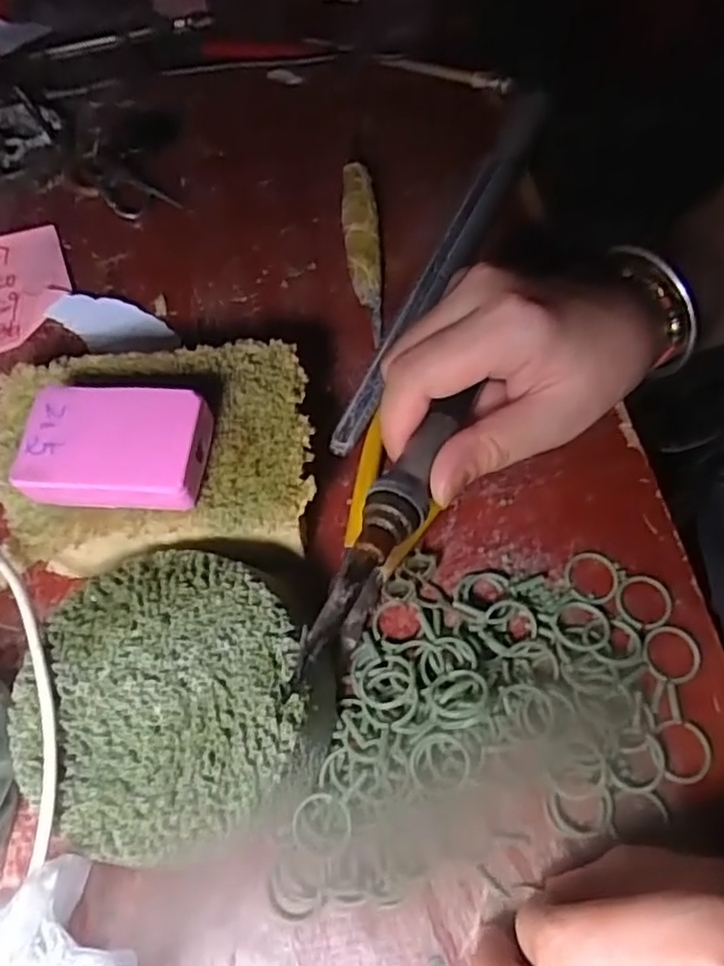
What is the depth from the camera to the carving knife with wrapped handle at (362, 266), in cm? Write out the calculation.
Opposite edges: (358, 161), (374, 345)
True size across the view ≈ 9.9 cm
Size in the image = √((374 − 358)² + (345 − 161)²) = 185 px
Focal length ≈ 680 px
Distance = focal length × true size ÷ size in the image = 680 × 9.9 ÷ 185 = 36.4 cm
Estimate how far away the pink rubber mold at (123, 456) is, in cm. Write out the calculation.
Opposite edges: (20, 444), (210, 450)
True size across the view ≈ 7.4 cm
Size in the image = √((210 − 20)² + (450 − 444)²) = 190 px
Distance = focal length × true size ÷ size in the image = 680 × 7.4 ÷ 190 = 26.5 cm
